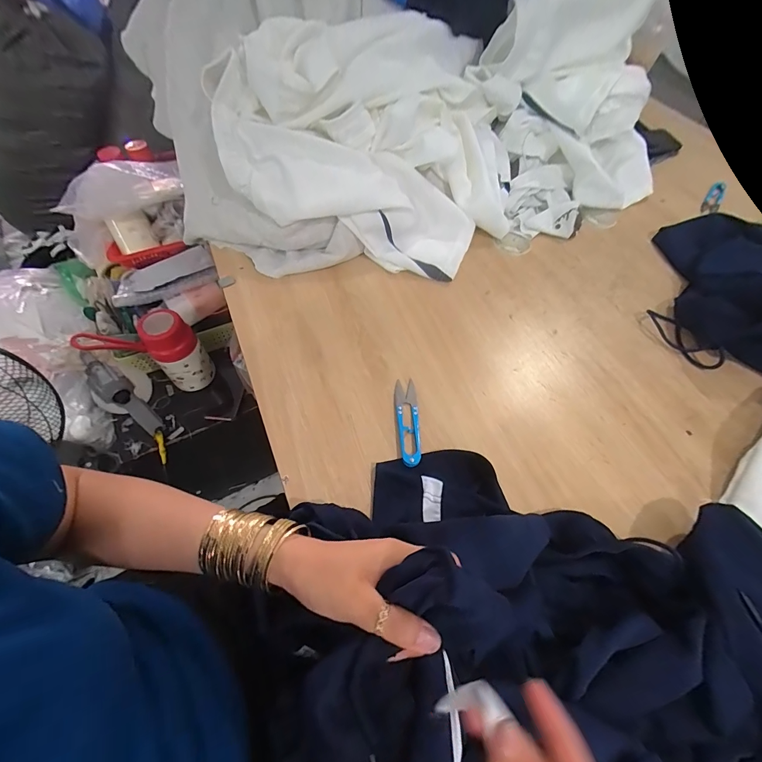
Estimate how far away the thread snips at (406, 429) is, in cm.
45.2
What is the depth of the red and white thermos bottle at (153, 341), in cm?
79.4
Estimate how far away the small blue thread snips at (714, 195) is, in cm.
72.0
